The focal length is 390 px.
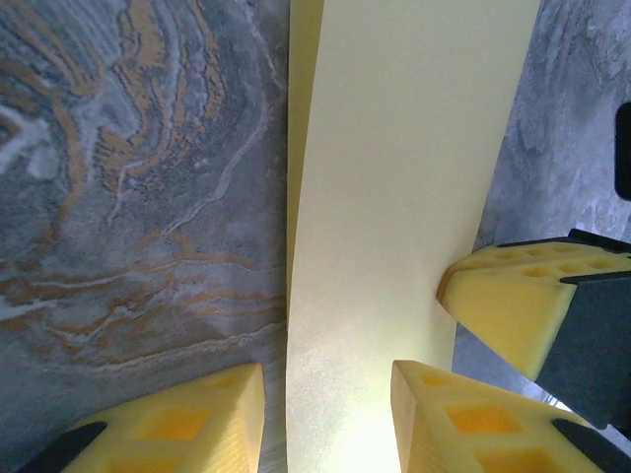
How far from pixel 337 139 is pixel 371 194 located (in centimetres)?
2.0

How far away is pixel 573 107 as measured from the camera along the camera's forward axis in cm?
19.9

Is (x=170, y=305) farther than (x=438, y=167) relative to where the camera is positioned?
No

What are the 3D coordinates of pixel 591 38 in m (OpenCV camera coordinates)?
(0.133, -0.097, 0.187)

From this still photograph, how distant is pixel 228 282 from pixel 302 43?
5.0 cm

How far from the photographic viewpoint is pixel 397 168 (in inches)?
4.22

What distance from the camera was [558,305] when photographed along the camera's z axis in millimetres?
120

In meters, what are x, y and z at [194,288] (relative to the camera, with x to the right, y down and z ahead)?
(-0.024, 0.010, 0.074)

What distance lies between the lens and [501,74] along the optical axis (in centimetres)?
13.4

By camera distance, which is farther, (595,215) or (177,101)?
(595,215)

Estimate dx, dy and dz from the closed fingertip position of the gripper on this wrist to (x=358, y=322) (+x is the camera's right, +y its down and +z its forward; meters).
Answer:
(0.010, -0.010, 0.022)

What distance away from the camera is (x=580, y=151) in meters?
0.231

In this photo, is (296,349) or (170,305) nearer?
(170,305)

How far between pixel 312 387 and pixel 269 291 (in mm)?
38

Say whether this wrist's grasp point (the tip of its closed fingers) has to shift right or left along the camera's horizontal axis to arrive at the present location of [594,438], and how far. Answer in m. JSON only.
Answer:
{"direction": "right", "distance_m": 0.040}

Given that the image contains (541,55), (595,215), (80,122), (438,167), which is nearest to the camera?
(80,122)

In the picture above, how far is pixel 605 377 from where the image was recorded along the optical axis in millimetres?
128

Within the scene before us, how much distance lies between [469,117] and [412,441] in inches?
3.96

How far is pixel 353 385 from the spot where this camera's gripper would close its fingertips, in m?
0.035

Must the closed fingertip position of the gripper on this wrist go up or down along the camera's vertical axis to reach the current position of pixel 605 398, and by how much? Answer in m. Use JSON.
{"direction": "down", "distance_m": 0.020}

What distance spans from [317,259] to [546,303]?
0.078m

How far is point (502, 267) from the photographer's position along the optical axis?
140mm

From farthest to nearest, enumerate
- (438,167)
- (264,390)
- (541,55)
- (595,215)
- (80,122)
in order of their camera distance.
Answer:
(595,215)
(541,55)
(438,167)
(264,390)
(80,122)

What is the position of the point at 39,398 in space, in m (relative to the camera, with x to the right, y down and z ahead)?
(-0.044, 0.026, 0.060)

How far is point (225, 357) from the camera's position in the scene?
0.084 meters

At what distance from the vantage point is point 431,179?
12.2cm
